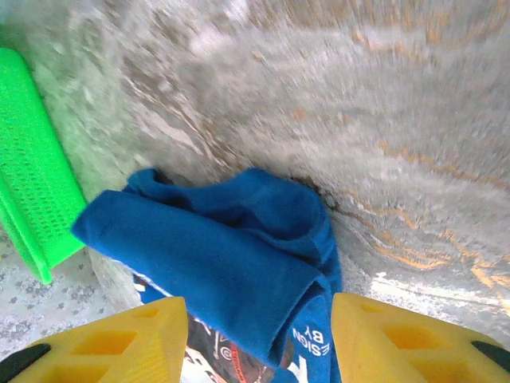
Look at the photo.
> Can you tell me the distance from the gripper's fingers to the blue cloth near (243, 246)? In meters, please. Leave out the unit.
0.085
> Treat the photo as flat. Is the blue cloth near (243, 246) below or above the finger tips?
above
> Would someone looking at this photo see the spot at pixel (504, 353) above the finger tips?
no
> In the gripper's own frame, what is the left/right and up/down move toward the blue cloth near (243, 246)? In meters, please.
left 0.008, down 0.033
